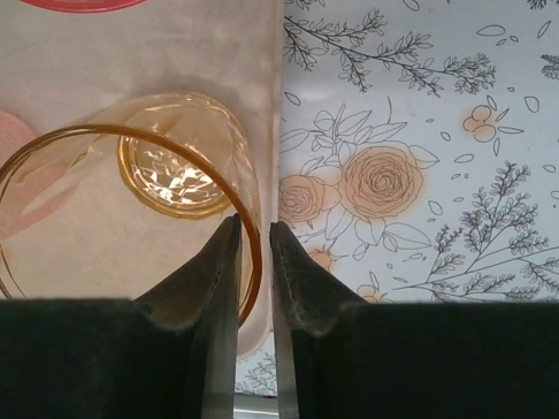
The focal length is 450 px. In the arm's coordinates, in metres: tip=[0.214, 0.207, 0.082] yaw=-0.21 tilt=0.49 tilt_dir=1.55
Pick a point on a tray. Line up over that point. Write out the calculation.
Tray: at (122, 59)
Spot straight below the gripper: (271, 160)
Gap right in the picture ≈ -0.068 m
Gap up in the picture ≈ 0.045 m
Picture right, in the arm's axes = (cos(yaw), sin(yaw)) = (cos(-0.21), sin(-0.21)) = (0.978, -0.208)
Picture up, in the arm's axes = (-sin(yaw), cos(yaw)) = (0.208, 0.978)
Move = gap right × picture right + gap up × picture up = -0.068 × (0.978, -0.208) + 0.045 × (0.208, 0.978) = (-0.057, 0.058) m
Target = tip + move = (0.214, 0.207) + (-0.057, 0.058) = (0.157, 0.265) m
Distance to move = √((-0.057)² + 0.058²) = 0.081 m
Lined up before the move (within 0.02 m)? 0.081 ≥ 0.02, so no
